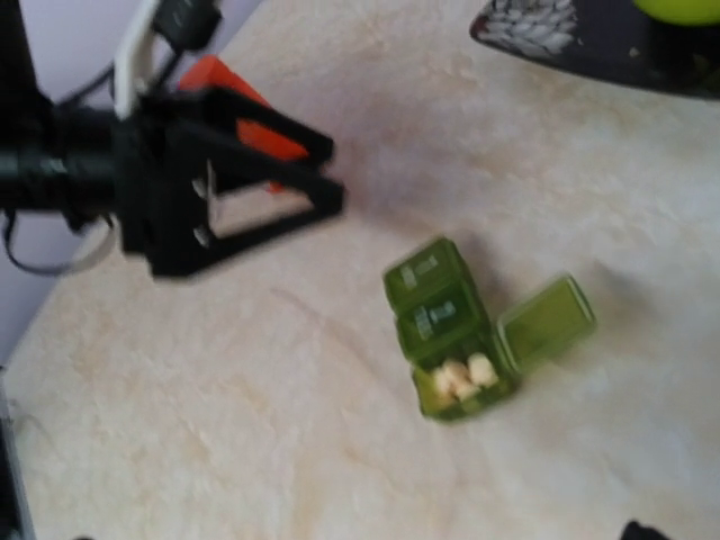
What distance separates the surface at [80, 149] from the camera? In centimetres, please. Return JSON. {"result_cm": 26}
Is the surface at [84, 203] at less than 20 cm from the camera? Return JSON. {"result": false}
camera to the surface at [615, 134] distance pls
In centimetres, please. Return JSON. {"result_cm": 28}
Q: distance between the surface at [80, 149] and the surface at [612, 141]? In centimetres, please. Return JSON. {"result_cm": 27}
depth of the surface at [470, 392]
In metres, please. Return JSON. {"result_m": 0.24}
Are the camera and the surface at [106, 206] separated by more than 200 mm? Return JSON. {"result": true}
